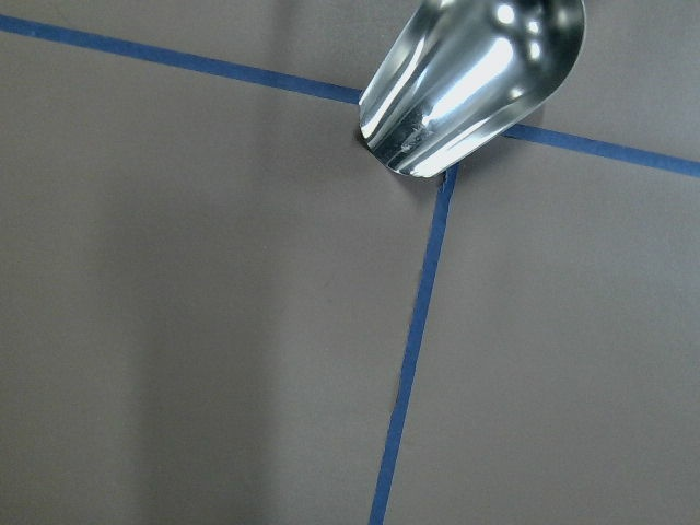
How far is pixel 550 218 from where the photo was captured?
349mm

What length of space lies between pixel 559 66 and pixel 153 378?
331mm

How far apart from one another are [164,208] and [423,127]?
0.591 ft

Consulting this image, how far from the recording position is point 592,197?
0.349 meters

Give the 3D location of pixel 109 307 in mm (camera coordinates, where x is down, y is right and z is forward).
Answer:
(32, -165, 345)

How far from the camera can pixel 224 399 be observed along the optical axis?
35.2 cm

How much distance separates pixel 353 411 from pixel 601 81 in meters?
0.284

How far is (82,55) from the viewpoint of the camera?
333mm

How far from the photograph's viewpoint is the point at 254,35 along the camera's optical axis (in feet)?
1.099

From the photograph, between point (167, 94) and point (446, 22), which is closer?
point (446, 22)

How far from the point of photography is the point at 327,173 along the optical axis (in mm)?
343

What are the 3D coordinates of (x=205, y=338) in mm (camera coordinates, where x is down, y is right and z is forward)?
(54, -101, 349)

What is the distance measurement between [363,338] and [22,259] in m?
0.238

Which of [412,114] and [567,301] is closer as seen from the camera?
[412,114]

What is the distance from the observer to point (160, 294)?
1.134 ft

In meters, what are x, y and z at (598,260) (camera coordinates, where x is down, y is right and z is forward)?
(0.000, 0.172, 0.352)

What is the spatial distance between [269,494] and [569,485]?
21.4 centimetres

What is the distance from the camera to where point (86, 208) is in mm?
340

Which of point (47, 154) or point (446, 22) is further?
point (47, 154)

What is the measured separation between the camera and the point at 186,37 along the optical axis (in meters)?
0.334

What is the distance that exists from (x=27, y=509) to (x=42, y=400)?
79 mm
